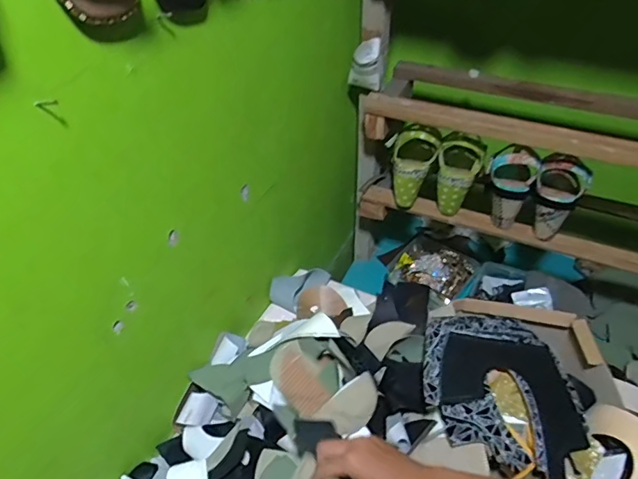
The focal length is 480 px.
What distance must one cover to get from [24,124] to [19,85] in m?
0.03

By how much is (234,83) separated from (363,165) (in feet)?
1.50

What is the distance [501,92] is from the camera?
91.8 cm

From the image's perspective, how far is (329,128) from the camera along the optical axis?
0.99 m

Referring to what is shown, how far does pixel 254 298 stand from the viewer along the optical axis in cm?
83.1

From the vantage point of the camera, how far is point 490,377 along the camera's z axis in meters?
0.64

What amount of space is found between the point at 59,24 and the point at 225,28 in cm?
22.5

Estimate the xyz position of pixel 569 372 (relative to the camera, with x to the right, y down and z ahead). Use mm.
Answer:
(356, 188, 678)

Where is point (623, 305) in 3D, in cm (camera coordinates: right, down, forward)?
(64.3, 14.1, 100.9)

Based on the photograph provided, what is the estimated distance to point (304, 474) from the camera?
568mm

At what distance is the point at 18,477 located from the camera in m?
0.48

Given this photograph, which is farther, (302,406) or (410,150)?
(410,150)

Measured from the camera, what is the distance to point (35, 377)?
0.44 m

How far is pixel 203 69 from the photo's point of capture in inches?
21.63

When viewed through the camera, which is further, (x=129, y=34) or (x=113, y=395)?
(x=113, y=395)

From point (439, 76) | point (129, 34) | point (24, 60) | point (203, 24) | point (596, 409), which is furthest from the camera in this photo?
point (439, 76)

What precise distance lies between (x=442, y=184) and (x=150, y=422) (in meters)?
0.60

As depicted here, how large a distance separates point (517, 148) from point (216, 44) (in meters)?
0.55

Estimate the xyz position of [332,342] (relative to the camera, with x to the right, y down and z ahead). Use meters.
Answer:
(0.020, 0.145, 0.679)

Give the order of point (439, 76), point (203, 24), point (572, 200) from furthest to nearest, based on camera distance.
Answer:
point (439, 76)
point (572, 200)
point (203, 24)

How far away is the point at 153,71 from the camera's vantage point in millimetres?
473

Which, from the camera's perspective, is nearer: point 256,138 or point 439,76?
point 256,138

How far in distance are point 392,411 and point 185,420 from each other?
292 millimetres
